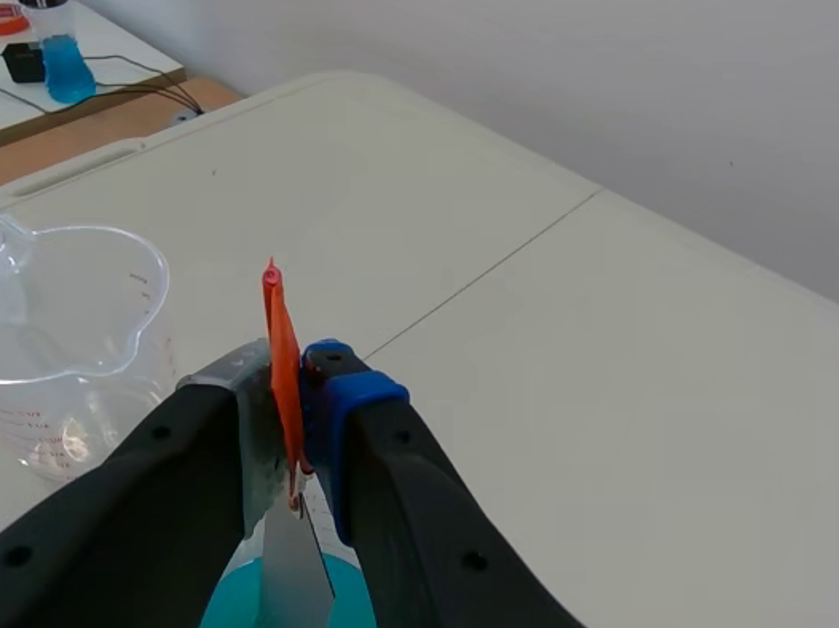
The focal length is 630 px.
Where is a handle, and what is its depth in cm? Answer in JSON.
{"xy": [125, 147], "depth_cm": 48.0}
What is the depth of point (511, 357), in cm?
34.6
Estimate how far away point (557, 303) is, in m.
0.38
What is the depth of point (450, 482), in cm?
8.0
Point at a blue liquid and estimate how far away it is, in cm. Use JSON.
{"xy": [69, 75], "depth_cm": 90.6}
